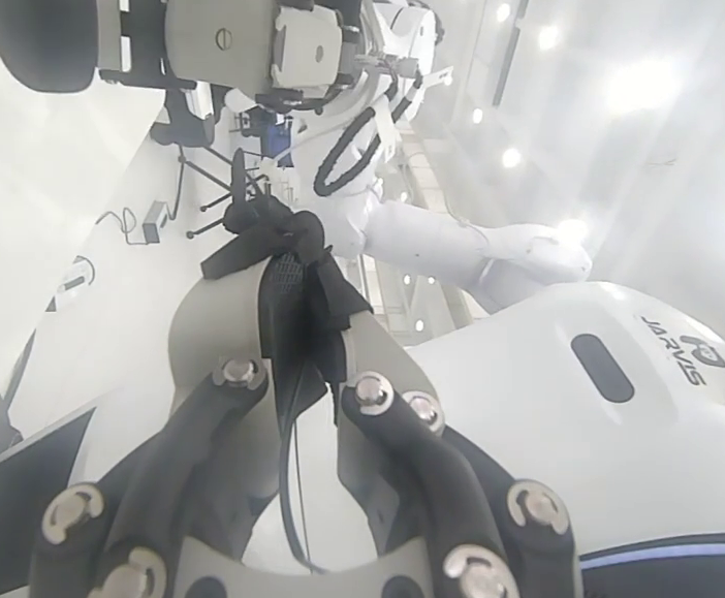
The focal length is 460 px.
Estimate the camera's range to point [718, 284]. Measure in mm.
3972 millimetres.
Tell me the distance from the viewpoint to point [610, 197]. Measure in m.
4.638 metres.
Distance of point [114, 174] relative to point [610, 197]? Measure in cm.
496.7 centimetres.
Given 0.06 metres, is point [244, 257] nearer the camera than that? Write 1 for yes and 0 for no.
0
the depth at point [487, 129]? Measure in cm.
583.7 centimetres.
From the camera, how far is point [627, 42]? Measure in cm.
435.6 centimetres.
